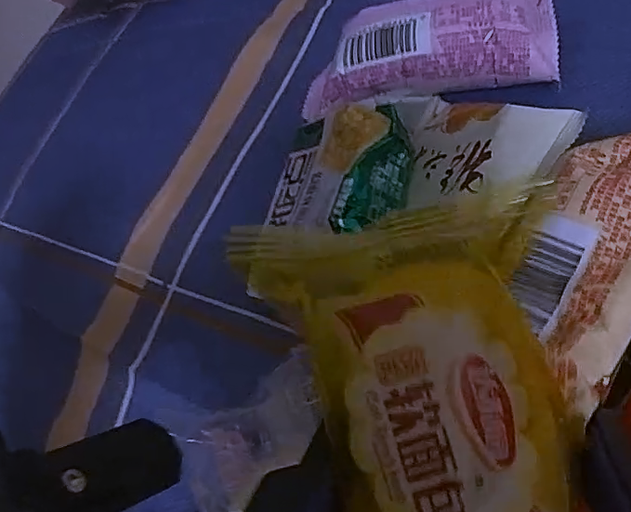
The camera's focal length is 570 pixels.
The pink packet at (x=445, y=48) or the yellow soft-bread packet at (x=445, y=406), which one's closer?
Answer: Pretty sure it's the yellow soft-bread packet.
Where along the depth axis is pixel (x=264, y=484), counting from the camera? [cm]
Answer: I'd say 9.5 cm.
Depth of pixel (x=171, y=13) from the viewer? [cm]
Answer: Looks like 41.5 cm.
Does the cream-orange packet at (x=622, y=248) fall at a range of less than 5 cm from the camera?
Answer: No.
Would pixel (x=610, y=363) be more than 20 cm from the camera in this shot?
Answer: No.
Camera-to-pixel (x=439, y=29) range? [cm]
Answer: Around 20.7 cm.
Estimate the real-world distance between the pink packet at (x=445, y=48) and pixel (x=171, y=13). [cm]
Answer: I'd say 29.0 cm.
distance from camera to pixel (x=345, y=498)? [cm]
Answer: Around 10.0 cm.
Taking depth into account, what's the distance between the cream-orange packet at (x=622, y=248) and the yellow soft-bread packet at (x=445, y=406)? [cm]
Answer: About 7.0 cm apart.
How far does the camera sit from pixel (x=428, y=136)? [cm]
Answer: It's roughly 20.4 cm from the lens.
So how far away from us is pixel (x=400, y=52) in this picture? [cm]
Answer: Roughly 21.2 cm.
